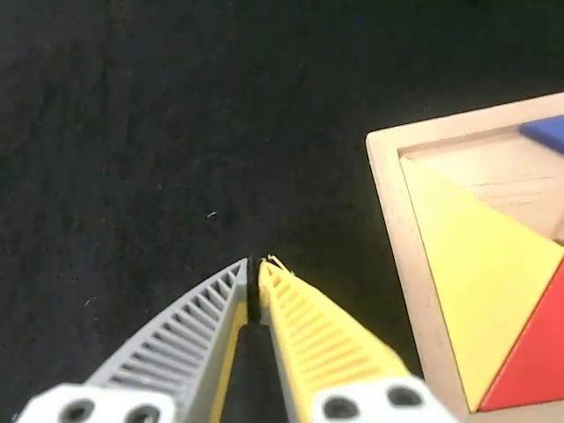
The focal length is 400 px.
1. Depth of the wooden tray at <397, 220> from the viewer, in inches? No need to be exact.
6 in
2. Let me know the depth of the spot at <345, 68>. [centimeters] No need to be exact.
18 cm
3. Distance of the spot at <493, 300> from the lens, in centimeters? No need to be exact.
14 cm
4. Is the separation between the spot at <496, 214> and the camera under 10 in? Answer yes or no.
yes
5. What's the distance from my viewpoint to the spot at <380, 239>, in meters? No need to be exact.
0.16 m
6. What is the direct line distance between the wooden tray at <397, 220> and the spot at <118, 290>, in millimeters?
116 mm
